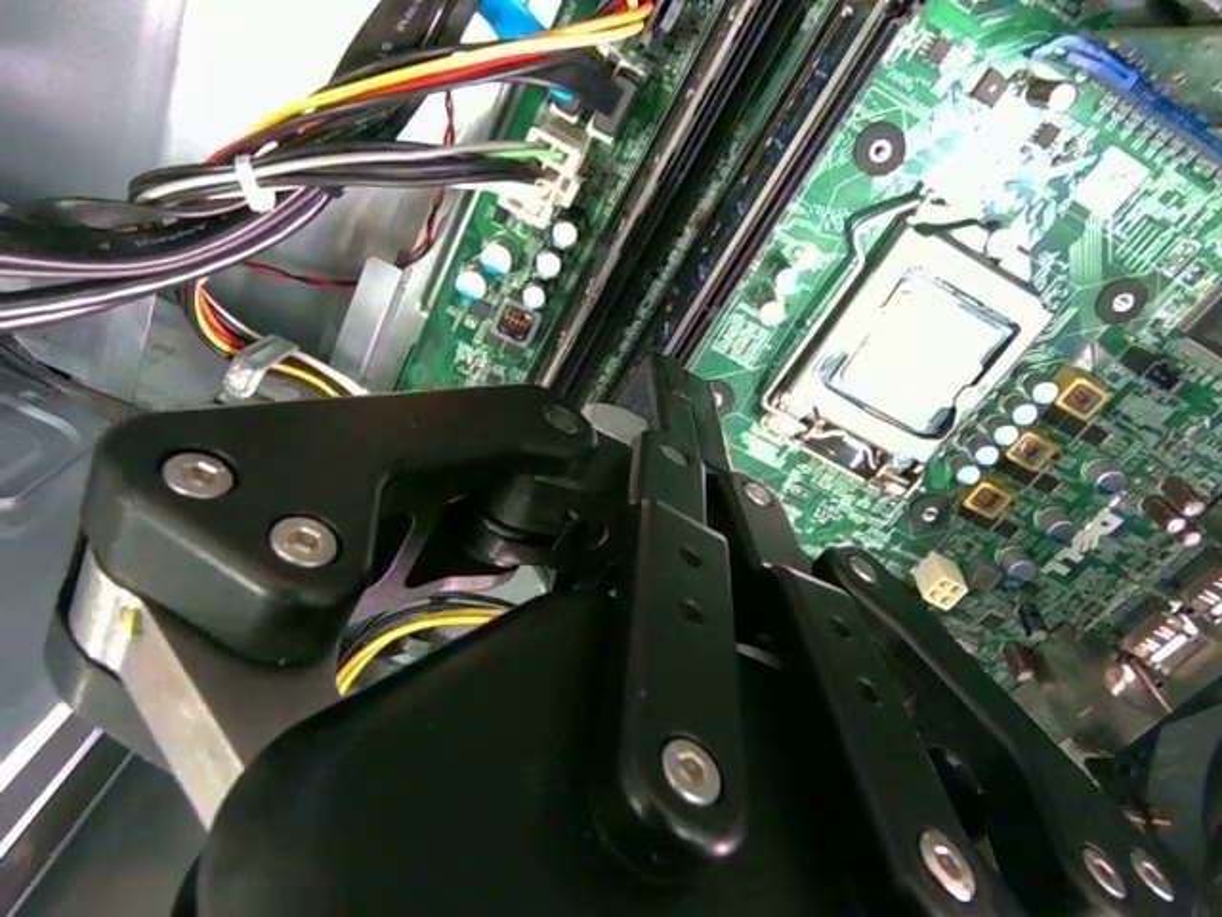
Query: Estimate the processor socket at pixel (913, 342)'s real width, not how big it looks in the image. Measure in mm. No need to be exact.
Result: 48 millimeters
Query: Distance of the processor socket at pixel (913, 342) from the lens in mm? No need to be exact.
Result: 196 millimeters
